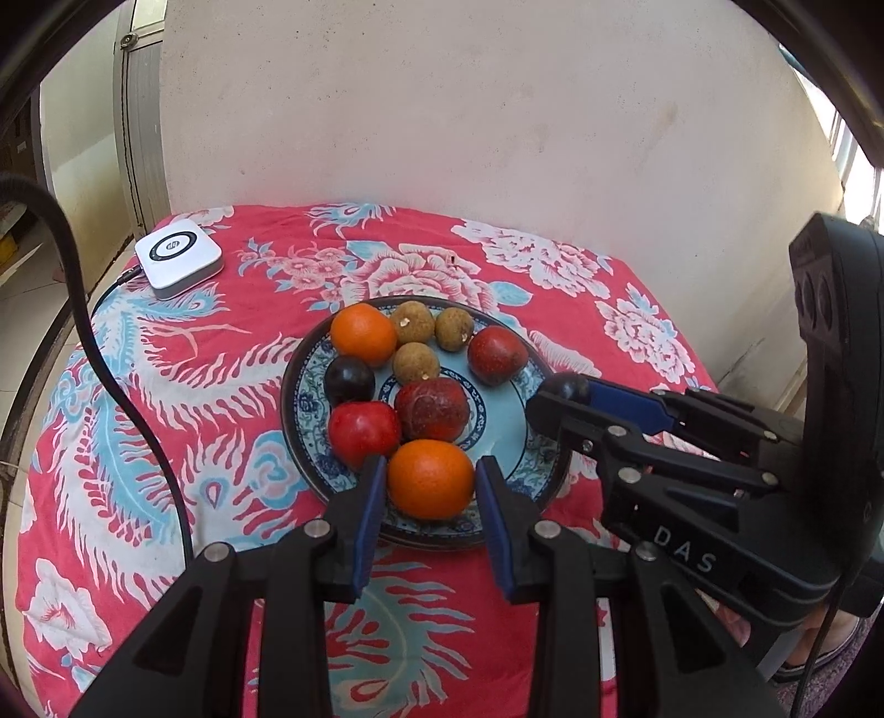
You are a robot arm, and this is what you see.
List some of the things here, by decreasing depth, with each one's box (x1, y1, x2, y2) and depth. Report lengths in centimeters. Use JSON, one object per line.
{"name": "small brown longan", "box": [435, 308, 475, 352], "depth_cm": 18.8}
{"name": "white square device", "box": [135, 219, 223, 299], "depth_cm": 18.7}
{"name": "small brown longan", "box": [390, 300, 435, 346], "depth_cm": 17.9}
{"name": "small brown longan", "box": [392, 342, 440, 386], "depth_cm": 16.4}
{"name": "blue patterned plate", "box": [281, 296, 570, 548], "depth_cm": 16.2}

